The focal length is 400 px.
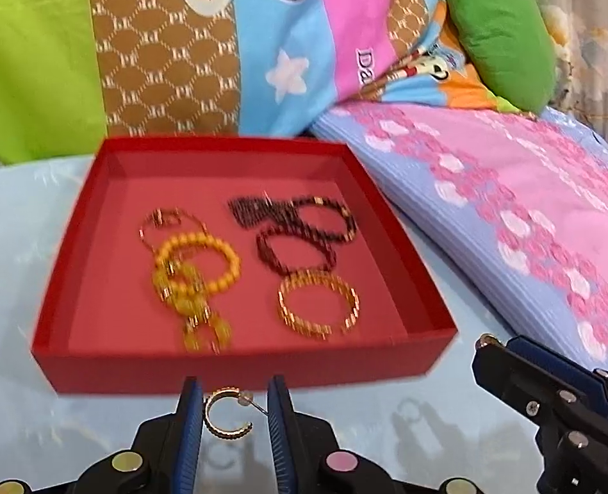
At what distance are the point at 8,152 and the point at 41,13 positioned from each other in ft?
0.494

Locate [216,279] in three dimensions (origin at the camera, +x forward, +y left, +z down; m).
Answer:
(0.283, 0.064, 0.023)

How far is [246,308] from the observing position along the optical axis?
267 millimetres

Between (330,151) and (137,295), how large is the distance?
238 millimetres

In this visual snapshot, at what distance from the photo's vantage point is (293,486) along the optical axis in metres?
0.070

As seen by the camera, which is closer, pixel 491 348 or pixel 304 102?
pixel 491 348

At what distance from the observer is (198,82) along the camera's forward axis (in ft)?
1.190

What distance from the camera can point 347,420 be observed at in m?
0.217

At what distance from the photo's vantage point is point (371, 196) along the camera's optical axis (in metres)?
0.340

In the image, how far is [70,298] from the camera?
225 millimetres

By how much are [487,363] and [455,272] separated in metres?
0.214

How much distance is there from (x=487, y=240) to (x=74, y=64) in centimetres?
41.5

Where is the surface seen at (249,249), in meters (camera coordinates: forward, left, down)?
(0.314, 0.043, 0.002)

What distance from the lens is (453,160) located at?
0.436 m

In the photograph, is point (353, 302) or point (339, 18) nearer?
point (353, 302)

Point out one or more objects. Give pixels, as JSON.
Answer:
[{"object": "bracelets", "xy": [317, 307]}]

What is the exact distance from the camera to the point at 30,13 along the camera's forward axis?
0.830ft

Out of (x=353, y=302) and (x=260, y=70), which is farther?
(x=260, y=70)
